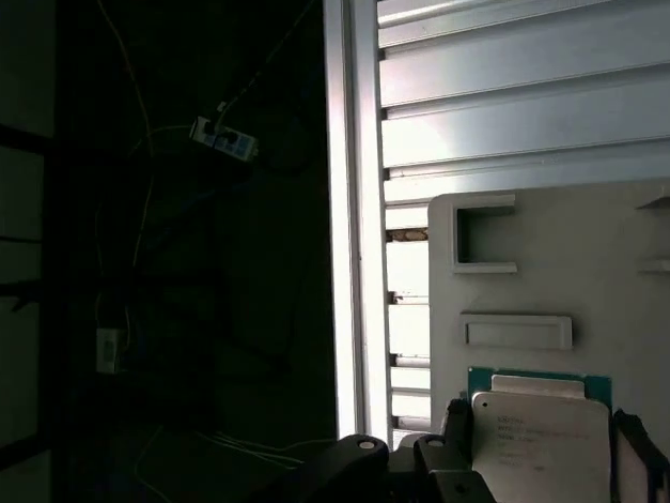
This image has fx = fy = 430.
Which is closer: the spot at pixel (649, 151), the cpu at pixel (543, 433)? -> Going with the cpu at pixel (543, 433).
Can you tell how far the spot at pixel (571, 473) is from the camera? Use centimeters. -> Somewhere near 12.0 cm.
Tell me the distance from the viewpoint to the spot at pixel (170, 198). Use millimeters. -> The spot at pixel (170, 198) sits about 1315 mm away.
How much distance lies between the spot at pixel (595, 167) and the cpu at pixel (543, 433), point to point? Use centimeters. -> I'd say 15.3 cm.
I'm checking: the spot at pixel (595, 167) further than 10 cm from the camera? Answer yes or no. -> yes
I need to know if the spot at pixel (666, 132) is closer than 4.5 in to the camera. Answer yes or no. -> no
